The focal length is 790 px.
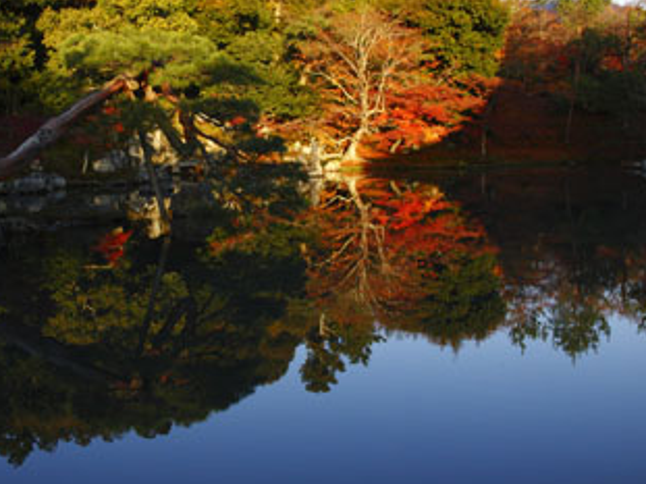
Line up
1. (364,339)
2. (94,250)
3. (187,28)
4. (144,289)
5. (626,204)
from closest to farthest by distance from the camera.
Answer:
(364,339) → (144,289) → (94,250) → (626,204) → (187,28)

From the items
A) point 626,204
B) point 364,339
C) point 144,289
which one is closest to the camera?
point 364,339

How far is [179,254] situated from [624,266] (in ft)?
23.0

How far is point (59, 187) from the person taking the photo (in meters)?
23.3

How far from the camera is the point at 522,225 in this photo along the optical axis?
17029mm

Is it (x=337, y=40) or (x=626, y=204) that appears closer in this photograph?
(x=626, y=204)

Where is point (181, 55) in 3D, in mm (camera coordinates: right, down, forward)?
(-2487, -3304, 13592)

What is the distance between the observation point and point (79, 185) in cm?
2415

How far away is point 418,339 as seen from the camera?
872 cm

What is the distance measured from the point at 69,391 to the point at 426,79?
26382mm

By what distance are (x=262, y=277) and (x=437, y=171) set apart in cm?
2179

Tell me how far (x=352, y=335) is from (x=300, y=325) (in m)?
0.64

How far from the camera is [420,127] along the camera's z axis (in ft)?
104

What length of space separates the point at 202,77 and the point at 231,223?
455 cm

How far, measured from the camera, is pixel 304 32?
31113 millimetres

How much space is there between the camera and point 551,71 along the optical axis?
3761cm

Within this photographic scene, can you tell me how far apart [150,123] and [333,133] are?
19304 millimetres

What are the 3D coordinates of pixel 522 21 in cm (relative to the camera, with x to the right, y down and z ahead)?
(959, -1073, 3929)

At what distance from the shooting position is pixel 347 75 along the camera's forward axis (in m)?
31.5

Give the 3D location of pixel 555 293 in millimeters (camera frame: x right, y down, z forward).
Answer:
(2970, 647, 10853)

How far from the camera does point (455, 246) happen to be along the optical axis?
14276 millimetres

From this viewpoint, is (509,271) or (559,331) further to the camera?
(509,271)

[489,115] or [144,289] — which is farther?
[489,115]
